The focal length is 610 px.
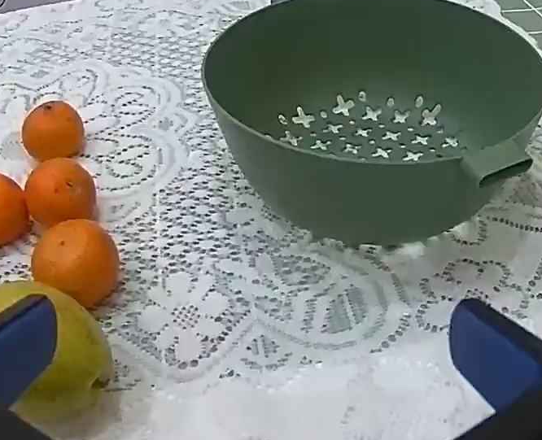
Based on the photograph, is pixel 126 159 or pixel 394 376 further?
pixel 126 159

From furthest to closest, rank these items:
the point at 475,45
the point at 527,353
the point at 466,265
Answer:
the point at 475,45 > the point at 466,265 > the point at 527,353

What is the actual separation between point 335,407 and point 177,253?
12.9cm

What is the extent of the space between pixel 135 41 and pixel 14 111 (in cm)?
14.1

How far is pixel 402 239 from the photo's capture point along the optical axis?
0.31m

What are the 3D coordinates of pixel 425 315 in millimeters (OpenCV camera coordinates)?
(77, 49, 299)

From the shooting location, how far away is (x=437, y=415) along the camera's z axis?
0.26 m

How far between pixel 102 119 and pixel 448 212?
0.904 feet

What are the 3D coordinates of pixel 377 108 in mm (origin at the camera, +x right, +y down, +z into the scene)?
(76, -79, 429)

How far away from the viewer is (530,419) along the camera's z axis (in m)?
0.07

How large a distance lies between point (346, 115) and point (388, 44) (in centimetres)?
5.9

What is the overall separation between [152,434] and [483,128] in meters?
0.27

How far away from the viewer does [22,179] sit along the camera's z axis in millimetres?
397

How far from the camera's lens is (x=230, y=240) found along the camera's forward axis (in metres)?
0.35

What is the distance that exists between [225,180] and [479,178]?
0.18m

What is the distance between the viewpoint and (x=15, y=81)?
50.4 cm

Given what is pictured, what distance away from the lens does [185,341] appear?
29.8 cm

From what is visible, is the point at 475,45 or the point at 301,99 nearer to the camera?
the point at 475,45

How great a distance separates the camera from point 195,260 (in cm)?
33.7

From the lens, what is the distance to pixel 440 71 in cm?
40.4

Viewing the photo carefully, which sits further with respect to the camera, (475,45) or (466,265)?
(475,45)

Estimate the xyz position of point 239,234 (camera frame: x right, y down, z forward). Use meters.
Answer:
(-0.018, 0.008, 0.351)

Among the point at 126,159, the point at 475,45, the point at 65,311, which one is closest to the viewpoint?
the point at 65,311
